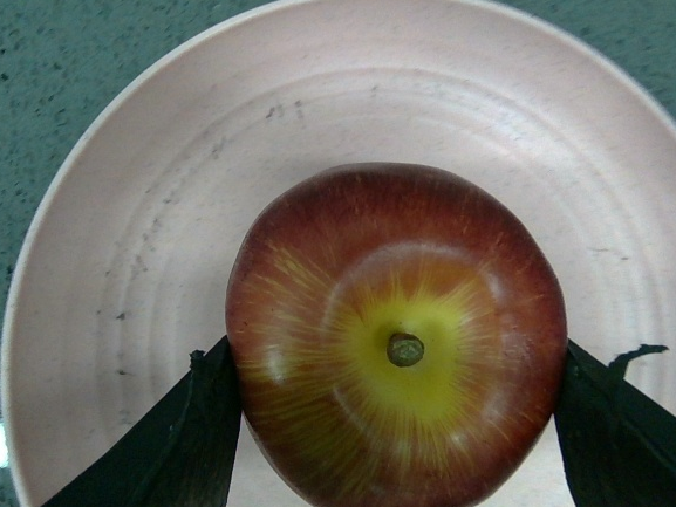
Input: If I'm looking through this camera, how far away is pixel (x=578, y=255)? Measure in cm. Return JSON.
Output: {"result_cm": 16}
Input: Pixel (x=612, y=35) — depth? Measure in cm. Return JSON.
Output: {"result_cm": 19}
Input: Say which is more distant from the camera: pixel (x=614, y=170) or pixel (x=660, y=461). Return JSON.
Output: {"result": "pixel (x=614, y=170)"}
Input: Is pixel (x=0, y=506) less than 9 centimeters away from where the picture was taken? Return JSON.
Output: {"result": false}
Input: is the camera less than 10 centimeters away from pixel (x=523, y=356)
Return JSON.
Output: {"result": true}
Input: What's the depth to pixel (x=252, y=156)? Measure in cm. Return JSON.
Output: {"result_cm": 16}
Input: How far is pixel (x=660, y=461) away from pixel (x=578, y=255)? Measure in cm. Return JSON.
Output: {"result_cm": 11}
